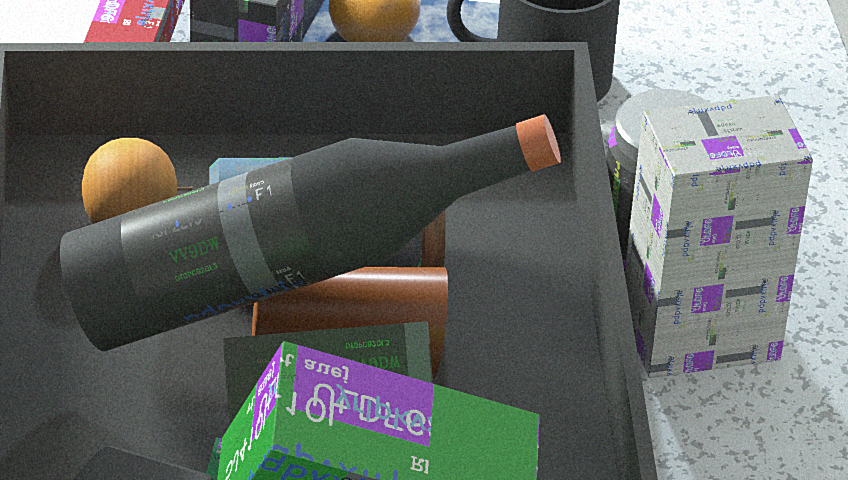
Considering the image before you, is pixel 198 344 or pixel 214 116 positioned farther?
pixel 214 116

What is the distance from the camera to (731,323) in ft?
6.241

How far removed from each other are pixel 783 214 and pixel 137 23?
0.513m

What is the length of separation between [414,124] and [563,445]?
314 mm

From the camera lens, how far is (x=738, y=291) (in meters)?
1.885

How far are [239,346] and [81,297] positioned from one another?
0.365ft

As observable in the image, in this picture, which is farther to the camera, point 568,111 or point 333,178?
point 568,111

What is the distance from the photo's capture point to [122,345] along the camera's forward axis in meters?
1.849

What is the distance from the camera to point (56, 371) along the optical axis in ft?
6.219

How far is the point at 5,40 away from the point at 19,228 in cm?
21.0

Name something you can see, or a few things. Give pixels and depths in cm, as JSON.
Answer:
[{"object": "box", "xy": [715, 234], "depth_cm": 184.9}]

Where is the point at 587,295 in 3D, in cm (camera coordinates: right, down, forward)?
(10.6, 3.6, 197.1)

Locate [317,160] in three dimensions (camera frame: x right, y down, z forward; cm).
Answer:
(-6.3, -4.7, 180.0)

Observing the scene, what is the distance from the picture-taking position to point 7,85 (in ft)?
6.701

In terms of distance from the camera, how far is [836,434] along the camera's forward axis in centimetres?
188.6

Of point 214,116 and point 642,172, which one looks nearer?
point 642,172

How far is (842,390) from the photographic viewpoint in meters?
1.917

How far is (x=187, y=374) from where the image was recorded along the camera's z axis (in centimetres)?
189.8
